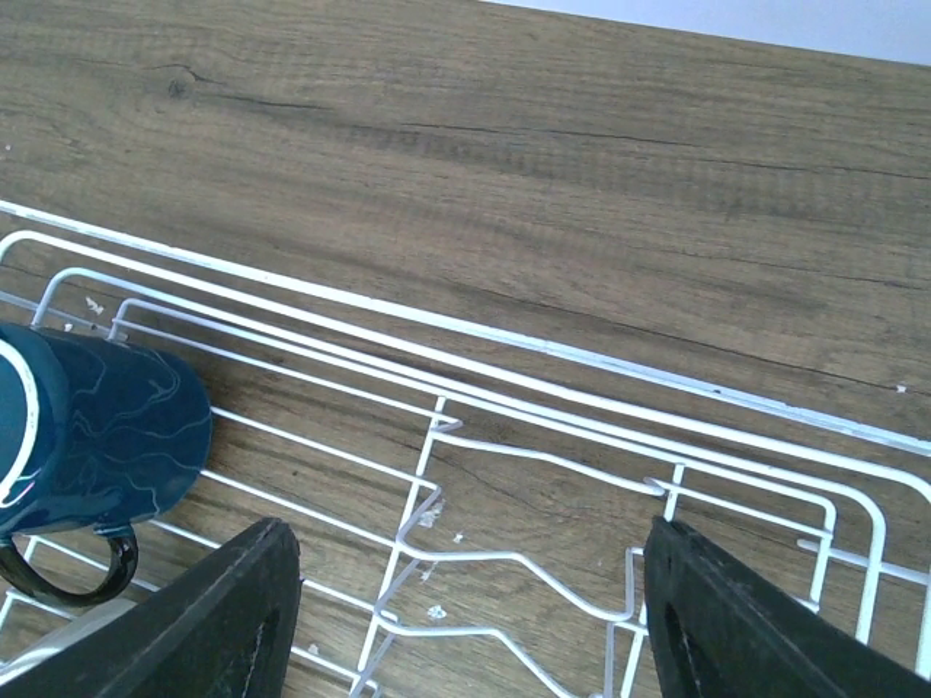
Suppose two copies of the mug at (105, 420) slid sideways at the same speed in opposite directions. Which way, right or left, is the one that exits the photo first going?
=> left
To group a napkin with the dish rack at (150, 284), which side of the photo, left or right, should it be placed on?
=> left
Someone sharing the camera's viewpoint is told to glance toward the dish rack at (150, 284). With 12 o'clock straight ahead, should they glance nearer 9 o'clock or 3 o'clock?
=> 9 o'clock
